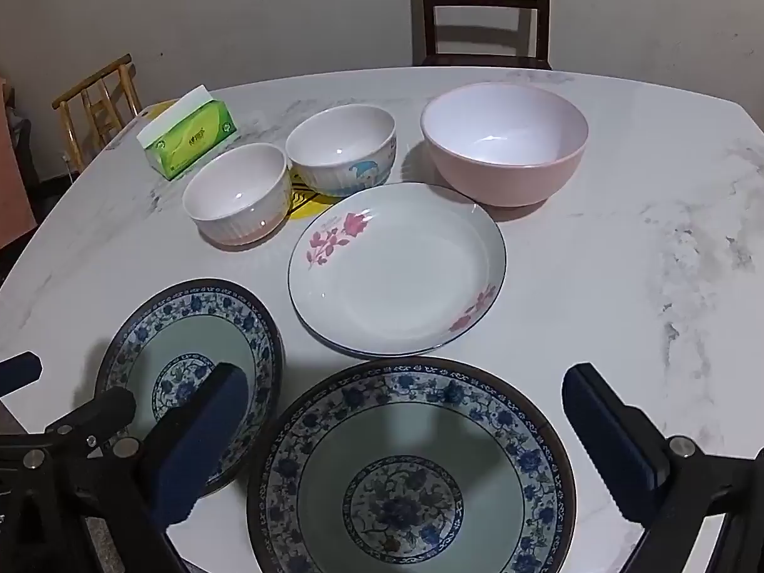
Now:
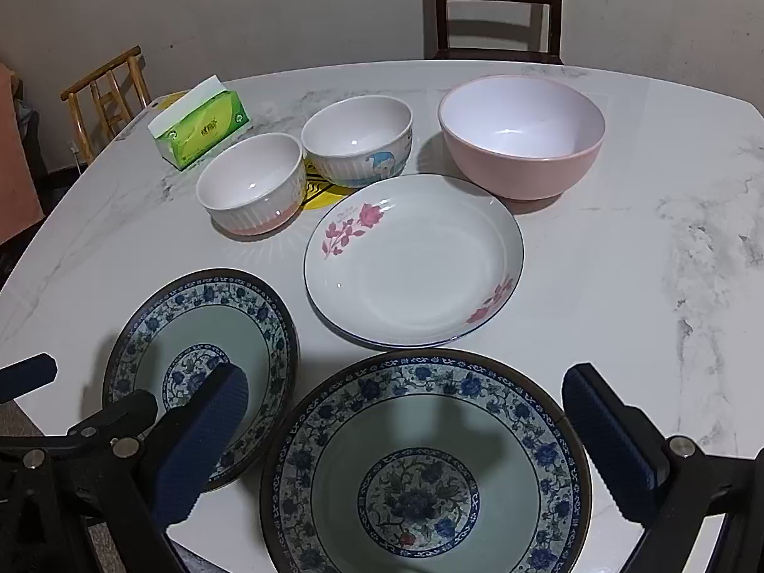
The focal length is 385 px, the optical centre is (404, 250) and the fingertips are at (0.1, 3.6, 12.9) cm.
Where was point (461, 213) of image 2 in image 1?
[444, 221]
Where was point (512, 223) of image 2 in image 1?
[495, 230]
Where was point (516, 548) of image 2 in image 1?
[501, 554]
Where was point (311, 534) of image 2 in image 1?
[298, 541]
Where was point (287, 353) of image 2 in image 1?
[272, 363]
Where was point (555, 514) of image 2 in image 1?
[539, 520]
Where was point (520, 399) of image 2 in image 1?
[503, 406]
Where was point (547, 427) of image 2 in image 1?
[530, 434]
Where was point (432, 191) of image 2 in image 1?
[415, 200]
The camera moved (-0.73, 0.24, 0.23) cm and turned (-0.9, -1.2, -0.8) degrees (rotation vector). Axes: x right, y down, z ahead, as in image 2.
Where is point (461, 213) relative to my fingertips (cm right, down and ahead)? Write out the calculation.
In image 1: (444, 221)
Lens distortion: small
Corrected for the turn = (444, 221) rotated by (0.9, 1.2, 0.8) degrees = (453, 215)
Shift in x = 453 - 461 = -8 px, too small to triangulate
Depth ≈ 33.1 cm
Right of the camera = (x - centre x) · depth / focal length = (461 - 404) · 33.1 / 385 = 4.9 cm
Down from the camera = (y - centre y) · depth / focal length = (213 - 250) · 33.1 / 385 = -3.2 cm
Offset = (right, down, depth) - fingertips = (4.9, -3.2, 33.1) - (0.1, 3.6, 12.9) = (4.8, -6.8, 20.2) cm
Between the fingers? no
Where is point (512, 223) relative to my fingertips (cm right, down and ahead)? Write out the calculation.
In image 1: (495, 230)
Lens distortion: small
Corrected for the turn = (495, 230) rotated by (0.9, 1.2, 0.8) degrees = (504, 225)
Shift in x = 504 - 512 = -8 px, too small to triangulate
Depth ≈ 29.4 cm
Right of the camera ≈ 8.6 cm
Down from the camera ≈ -2.2 cm
Offset = (right, down, depth) - fingertips = (8.6, -2.2, 29.4) - (0.1, 3.6, 12.9) = (8.5, -5.8, 16.5) cm
Between the fingers? no
